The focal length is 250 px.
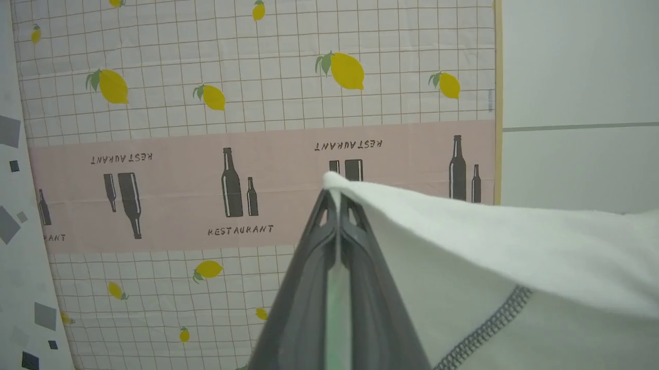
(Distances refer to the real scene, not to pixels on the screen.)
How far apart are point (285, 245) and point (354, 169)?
275 mm

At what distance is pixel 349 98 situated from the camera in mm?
639

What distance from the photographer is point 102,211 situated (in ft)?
2.18

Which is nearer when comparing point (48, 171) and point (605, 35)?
point (48, 171)

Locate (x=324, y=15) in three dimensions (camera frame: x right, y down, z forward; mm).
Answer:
(-8, -392, 612)

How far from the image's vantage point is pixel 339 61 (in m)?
0.63

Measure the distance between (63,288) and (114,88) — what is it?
1.960ft

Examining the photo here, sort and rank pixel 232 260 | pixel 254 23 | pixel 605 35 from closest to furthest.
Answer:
pixel 254 23, pixel 232 260, pixel 605 35

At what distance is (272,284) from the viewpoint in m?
0.70

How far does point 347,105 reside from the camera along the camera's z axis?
0.64 metres

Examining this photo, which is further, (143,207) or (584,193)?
(584,193)

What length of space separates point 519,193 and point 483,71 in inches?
18.77

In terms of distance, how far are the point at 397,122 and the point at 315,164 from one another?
237mm

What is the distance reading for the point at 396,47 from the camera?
624 mm

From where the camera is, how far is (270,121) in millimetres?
644

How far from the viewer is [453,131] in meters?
0.65

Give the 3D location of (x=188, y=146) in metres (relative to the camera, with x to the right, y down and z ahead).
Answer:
(-0.356, -0.076, 0.648)

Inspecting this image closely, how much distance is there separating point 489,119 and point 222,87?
68.5 cm

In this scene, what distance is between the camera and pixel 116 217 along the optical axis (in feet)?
2.19

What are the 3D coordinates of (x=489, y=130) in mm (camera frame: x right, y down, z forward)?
(420, -118, 651)

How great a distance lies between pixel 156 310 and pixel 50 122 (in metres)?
0.58

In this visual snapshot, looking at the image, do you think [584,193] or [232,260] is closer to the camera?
[232,260]

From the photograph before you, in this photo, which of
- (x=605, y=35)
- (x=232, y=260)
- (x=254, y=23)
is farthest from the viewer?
(x=605, y=35)
